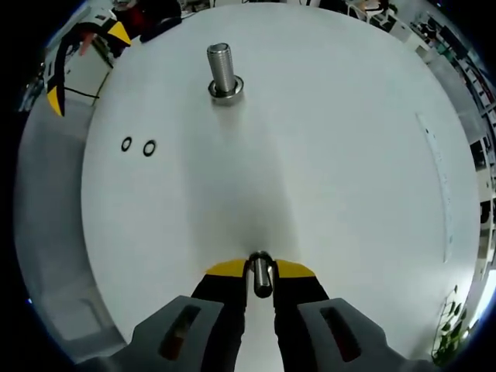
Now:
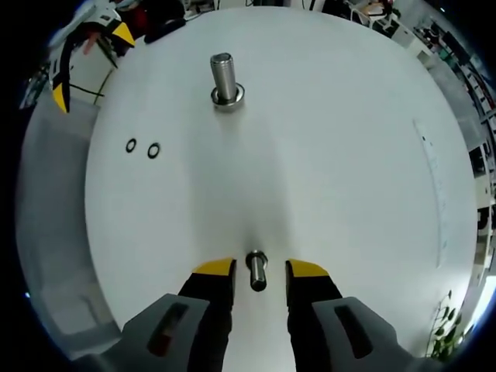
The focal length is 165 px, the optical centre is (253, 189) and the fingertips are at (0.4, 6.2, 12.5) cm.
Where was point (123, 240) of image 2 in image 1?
[121, 243]
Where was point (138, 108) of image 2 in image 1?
[134, 106]
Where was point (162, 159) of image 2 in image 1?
[158, 157]
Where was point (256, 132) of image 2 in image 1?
[257, 125]
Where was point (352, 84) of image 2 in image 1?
[353, 77]
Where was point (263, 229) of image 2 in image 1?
[264, 229]
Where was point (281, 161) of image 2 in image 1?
[283, 156]
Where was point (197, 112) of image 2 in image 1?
[194, 108]
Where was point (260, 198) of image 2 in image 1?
[260, 196]
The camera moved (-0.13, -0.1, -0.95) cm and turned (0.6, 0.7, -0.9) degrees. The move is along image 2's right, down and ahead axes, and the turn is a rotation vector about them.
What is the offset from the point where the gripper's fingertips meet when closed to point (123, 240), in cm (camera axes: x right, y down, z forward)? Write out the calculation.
In image 1: (121, 243)
Lens distortion: too large to triangulate
Depth by eye ~ 14.0 cm
Right of the camera ~ -15.0 cm
Down from the camera ~ 5.9 cm
From the fingertips = (right, down, depth) - fingertips = (-15.0, 5.9, 14.0) - (0.4, 6.2, 12.5) = (-15.4, -0.3, 1.5) cm
Between the fingers? no
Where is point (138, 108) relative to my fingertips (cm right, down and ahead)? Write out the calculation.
In image 1: (134, 106)
Lens distortion: too large to triangulate
Depth by eye ~ 16.8 cm
Right of the camera ~ -16.2 cm
Down from the camera ~ -11.5 cm
From the fingertips = (right, down, depth) - fingertips = (-16.2, -11.5, 16.8) - (0.4, 6.2, 12.5) = (-16.6, -17.7, 4.3) cm
Between the fingers? no
